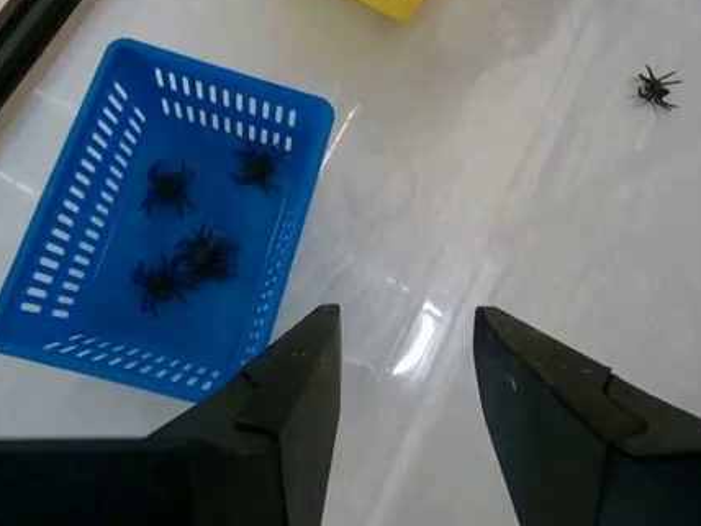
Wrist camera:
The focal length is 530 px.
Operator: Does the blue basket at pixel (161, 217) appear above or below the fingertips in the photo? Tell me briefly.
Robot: In the photo, the blue basket at pixel (161, 217) is above the fingertips.
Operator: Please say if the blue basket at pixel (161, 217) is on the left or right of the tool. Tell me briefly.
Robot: I'm going with left.
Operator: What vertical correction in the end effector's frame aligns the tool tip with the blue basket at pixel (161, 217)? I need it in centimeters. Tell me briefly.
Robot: The gripper should go 3.4 centimetres down.
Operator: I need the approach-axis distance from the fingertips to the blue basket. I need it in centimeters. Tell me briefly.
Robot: That'd be 18.1 centimetres.
